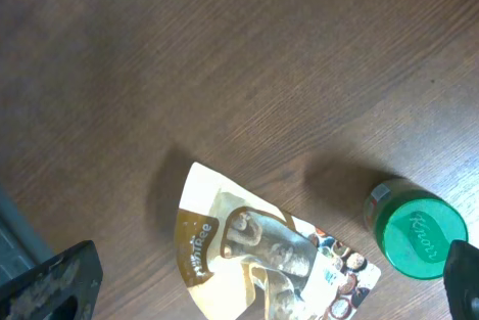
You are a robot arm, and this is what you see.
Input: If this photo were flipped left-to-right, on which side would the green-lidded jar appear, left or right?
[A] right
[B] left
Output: B
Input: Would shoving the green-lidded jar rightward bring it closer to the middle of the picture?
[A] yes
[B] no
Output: B
